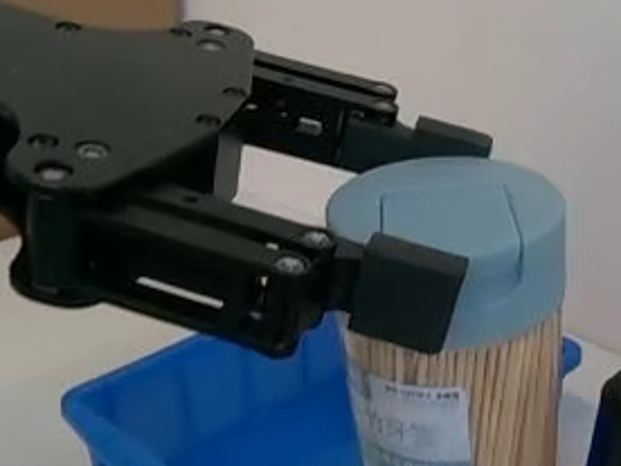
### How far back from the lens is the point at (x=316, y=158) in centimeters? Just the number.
21.8

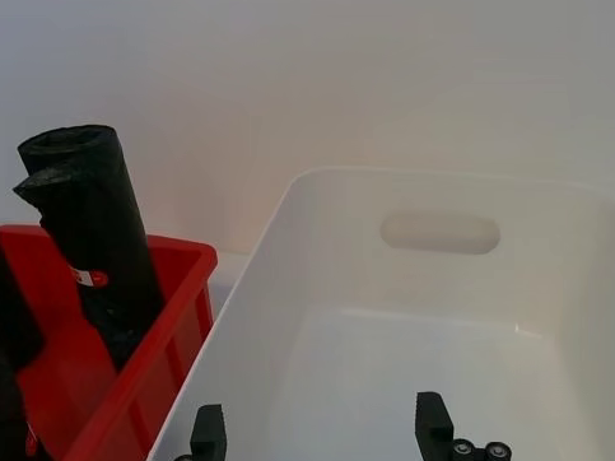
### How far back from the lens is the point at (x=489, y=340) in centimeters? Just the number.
34.4

